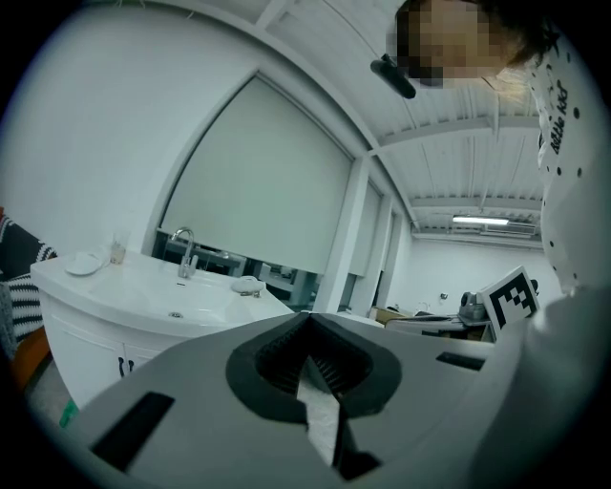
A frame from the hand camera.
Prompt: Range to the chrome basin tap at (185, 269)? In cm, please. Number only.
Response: 59

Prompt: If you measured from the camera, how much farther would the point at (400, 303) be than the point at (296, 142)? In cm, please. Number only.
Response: 228

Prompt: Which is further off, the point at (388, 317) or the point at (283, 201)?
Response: point at (388, 317)

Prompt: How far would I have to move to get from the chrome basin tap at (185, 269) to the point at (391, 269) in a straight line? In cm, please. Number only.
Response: 330

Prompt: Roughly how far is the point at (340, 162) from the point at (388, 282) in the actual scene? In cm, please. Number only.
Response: 252

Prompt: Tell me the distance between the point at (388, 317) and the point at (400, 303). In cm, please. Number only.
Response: 243

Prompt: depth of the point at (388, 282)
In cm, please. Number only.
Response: 278

